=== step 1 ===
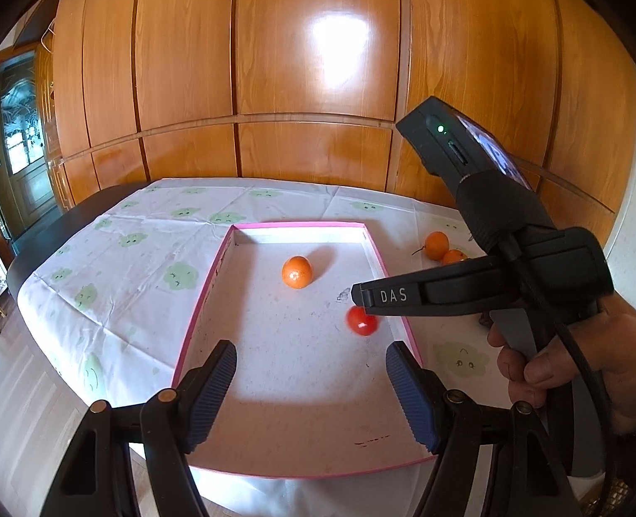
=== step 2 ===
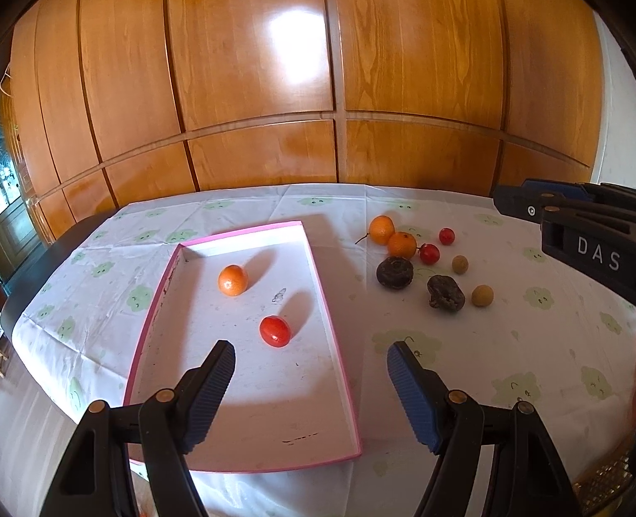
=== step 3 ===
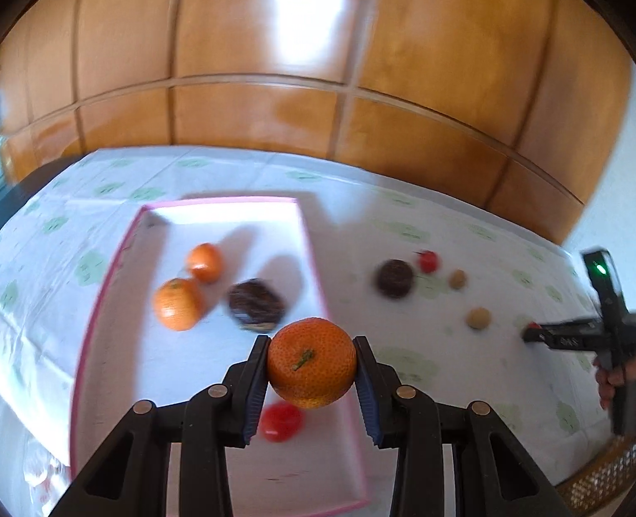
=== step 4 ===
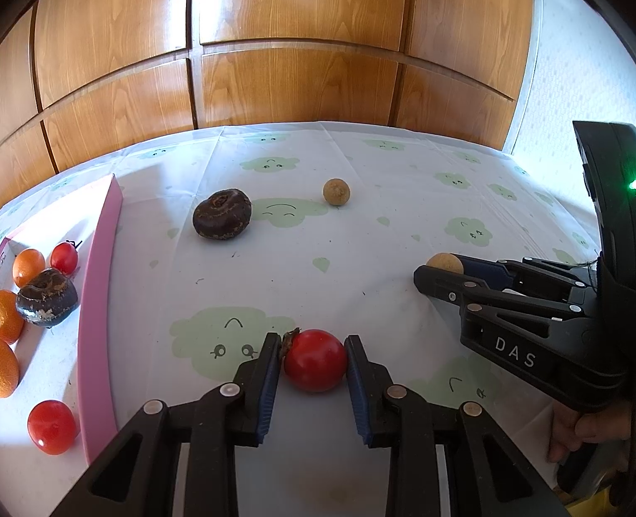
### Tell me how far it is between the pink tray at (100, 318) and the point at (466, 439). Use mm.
171 millimeters

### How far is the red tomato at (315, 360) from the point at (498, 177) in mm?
464 millimeters

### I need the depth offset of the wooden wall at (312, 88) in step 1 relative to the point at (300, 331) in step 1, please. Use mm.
235 millimeters

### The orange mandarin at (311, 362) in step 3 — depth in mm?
87 millimeters

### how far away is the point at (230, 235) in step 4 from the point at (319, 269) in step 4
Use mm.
66 millimeters

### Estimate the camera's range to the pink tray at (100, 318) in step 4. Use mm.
101 millimeters

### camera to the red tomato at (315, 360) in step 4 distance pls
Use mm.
97 millimeters

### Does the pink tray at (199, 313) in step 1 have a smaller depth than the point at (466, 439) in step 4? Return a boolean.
false

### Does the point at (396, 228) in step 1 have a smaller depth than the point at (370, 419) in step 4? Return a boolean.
false

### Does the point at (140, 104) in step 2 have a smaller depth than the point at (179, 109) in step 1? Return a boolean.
true

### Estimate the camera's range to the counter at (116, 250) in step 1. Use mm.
345 millimeters

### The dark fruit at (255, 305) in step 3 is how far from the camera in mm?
173 millimeters

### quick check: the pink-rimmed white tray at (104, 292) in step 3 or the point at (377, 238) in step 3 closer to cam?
the pink-rimmed white tray at (104, 292) in step 3

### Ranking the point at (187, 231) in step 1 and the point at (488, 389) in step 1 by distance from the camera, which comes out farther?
the point at (187, 231) in step 1

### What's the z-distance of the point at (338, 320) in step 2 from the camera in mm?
252 millimeters

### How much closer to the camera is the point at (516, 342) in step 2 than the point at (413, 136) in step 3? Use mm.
241 millimeters

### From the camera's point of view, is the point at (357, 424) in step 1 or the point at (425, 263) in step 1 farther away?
the point at (425, 263) in step 1

